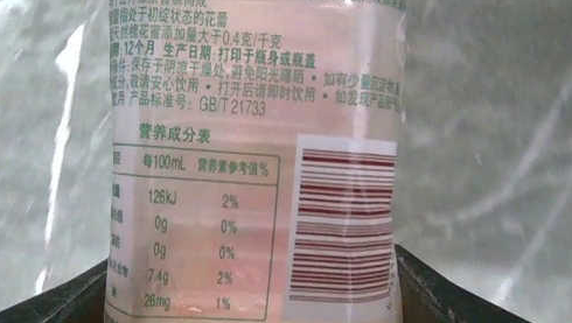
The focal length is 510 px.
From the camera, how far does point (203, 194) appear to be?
8.7 centimetres

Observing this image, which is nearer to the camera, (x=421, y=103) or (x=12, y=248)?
(x=421, y=103)

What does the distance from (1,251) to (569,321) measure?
0.832ft

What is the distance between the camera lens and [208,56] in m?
0.087

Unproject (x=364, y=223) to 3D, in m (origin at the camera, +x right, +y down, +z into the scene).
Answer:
(0.014, 0.011, 0.090)

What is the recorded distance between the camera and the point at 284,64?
8.8 centimetres

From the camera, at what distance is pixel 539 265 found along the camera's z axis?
202 mm

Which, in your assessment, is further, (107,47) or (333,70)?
(107,47)

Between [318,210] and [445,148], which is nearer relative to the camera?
[318,210]

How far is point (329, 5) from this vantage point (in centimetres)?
8.9

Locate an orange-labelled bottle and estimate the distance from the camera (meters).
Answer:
(249, 147), 0.087 meters

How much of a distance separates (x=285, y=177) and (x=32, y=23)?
0.195m

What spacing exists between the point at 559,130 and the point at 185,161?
0.170 meters

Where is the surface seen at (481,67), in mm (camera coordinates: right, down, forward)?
(78, -37, 204)

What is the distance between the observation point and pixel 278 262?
0.287ft

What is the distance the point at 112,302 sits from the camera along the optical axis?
8.9 centimetres

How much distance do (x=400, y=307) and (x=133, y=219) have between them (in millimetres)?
59

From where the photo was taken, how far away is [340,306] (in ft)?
0.291
